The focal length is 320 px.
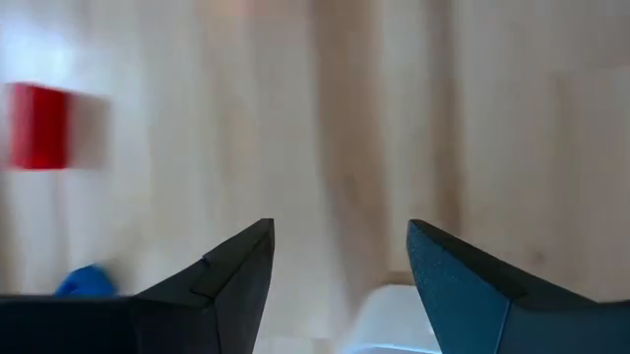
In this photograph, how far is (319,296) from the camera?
212mm

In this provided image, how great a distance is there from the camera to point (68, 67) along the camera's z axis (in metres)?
0.250

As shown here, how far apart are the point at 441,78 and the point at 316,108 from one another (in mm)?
77

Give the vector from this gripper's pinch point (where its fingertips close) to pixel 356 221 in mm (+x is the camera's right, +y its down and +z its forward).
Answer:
(15, 7, 94)

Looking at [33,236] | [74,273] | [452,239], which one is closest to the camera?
[452,239]

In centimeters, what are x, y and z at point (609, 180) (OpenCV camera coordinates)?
(15.7, 0.0, 16.9)

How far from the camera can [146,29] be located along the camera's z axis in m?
0.231

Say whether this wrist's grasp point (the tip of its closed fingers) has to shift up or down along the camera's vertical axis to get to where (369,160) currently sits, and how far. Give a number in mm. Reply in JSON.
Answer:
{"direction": "up", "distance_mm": 31}

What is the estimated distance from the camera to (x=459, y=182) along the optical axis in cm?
18.7

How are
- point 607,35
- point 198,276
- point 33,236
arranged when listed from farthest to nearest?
point 33,236
point 607,35
point 198,276

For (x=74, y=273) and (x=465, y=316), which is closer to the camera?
(x=465, y=316)

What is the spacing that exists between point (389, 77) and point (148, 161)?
0.599 feet

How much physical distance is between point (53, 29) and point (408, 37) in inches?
10.74

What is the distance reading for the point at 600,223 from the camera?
0.563 ft

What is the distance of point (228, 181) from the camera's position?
0.730ft

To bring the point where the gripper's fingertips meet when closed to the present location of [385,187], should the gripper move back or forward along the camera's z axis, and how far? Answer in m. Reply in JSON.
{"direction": "forward", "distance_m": 0.088}

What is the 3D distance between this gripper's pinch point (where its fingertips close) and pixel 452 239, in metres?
0.035

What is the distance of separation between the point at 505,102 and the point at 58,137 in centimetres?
32.0

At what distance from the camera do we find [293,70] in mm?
206

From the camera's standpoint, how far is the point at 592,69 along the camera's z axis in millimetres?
168

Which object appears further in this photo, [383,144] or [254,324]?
[383,144]

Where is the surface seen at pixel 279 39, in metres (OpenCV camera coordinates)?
(-0.025, -0.092, 0.207)

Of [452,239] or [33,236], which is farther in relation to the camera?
[33,236]

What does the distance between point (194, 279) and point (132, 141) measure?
21.5 cm

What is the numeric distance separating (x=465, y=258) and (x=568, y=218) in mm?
143

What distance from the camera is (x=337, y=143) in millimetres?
203

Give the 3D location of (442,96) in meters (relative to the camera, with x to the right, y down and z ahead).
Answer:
(0.073, -0.049, 0.186)
